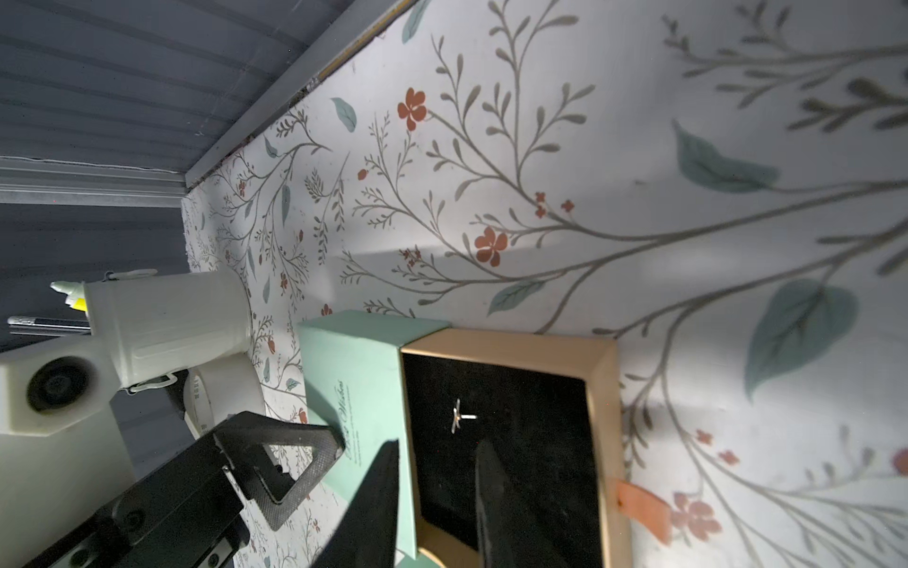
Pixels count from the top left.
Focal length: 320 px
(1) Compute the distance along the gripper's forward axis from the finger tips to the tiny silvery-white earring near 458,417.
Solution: Looks like 0.028 metres.
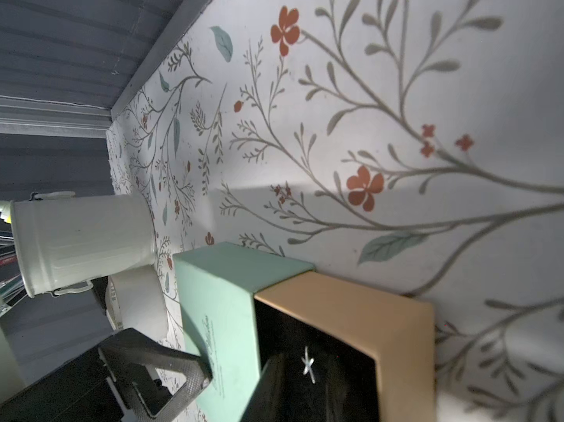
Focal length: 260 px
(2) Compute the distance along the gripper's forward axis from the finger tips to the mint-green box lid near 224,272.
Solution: Looks like 0.039 metres.
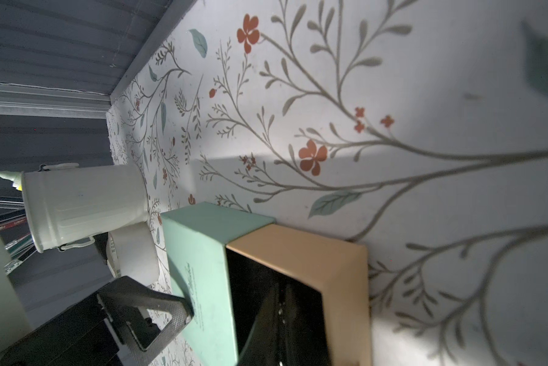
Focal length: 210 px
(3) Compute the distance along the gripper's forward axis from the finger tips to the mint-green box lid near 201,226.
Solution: Looks like 0.035 metres.
